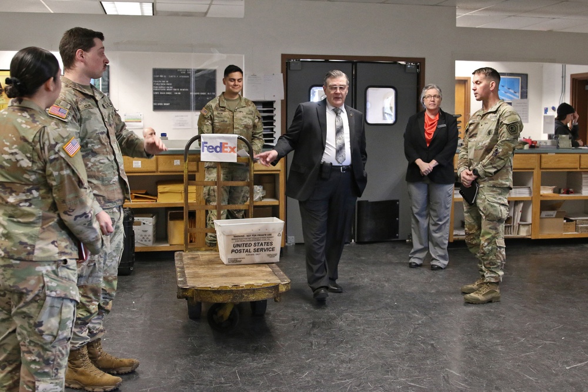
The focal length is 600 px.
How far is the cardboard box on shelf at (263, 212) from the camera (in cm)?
641.4
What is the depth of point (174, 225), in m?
5.938
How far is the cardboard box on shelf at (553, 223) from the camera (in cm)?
677.7
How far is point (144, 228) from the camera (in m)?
5.852
